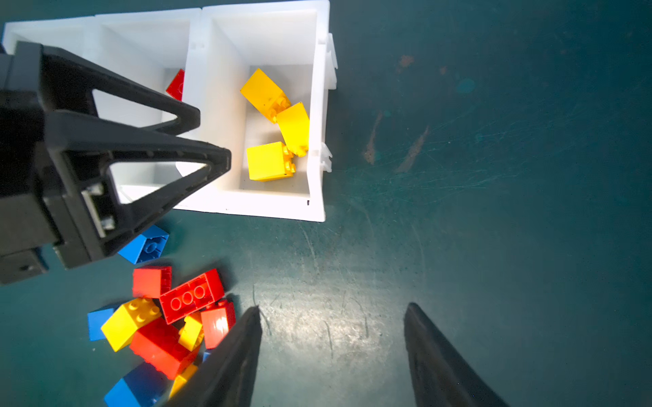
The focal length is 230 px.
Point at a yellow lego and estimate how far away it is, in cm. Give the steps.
Location: (137, 312)
Endpoints: (117, 308), (137, 330)
Size in the image = sqrt((137 - 117)^2 + (330 - 308)^2) = 30 px
Real size: about 3.3 cm
Depth = focal length * real size / size in the image = 230 * 3.3 / 30 = 25.3 cm
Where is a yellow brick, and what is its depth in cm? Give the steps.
Location: (268, 158)
Endpoints: (248, 165), (291, 158)
Size in the image = sqrt((291 - 248)^2 + (165 - 158)^2) = 44 px
Real size: about 4.6 cm
Depth = focal length * real size / size in the image = 230 * 4.6 / 44 = 24.0 cm
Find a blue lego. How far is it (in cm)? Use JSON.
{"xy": [146, 246], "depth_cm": 26.9}
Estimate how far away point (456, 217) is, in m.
0.239
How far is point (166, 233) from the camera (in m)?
0.289
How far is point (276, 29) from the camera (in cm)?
22.0
